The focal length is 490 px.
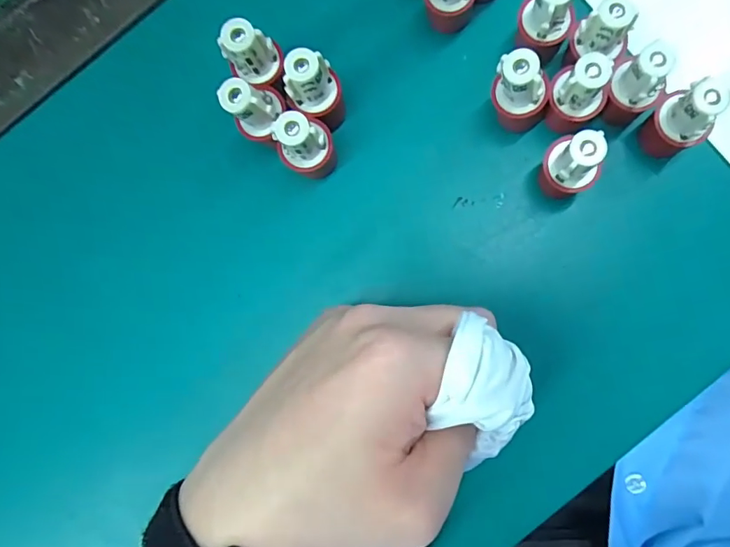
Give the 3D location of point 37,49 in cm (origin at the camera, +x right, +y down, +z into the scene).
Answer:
(-16.3, -11.3, 26.1)

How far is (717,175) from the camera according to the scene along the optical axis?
8.12 inches

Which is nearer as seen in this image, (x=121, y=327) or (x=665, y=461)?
(x=665, y=461)

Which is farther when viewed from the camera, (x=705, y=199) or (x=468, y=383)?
(x=705, y=199)

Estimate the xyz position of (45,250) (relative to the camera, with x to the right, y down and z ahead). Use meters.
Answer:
(-0.287, -0.021, 0.469)

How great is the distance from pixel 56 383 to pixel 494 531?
1.485ft

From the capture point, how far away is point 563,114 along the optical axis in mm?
201

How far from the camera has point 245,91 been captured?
0.644 feet

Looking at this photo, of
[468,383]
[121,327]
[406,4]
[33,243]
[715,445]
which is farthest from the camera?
[121,327]

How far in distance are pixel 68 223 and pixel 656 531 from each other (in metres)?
0.524

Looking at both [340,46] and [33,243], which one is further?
[33,243]

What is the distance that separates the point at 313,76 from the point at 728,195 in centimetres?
18.8

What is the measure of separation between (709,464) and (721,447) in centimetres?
1.3

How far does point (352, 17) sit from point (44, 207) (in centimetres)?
34.1

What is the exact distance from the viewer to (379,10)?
0.786 feet

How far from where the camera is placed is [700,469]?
264 millimetres

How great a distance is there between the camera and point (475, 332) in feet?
0.513

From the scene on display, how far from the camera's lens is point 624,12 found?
178 millimetres

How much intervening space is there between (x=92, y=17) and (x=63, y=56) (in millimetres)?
25

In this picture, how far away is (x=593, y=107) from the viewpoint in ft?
0.645

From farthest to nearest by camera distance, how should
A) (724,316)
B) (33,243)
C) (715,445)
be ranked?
(33,243), (715,445), (724,316)

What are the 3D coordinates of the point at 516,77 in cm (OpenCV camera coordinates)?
(5.9, -7.5, 18.3)

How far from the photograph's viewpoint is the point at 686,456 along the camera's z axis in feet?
0.882
